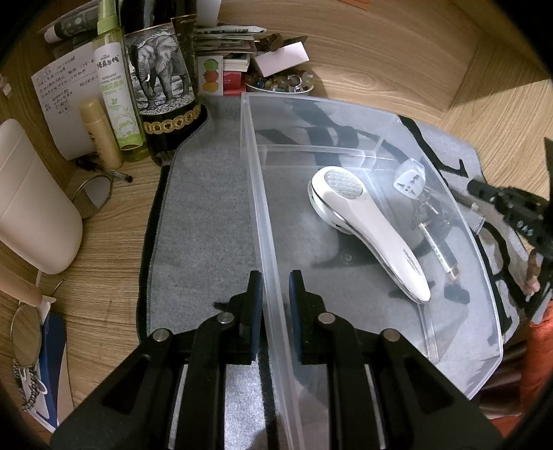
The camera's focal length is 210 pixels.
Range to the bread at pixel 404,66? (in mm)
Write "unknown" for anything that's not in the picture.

unknown

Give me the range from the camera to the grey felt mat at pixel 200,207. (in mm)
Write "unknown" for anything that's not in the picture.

183 millimetres.

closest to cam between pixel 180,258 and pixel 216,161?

Pixel 180,258.

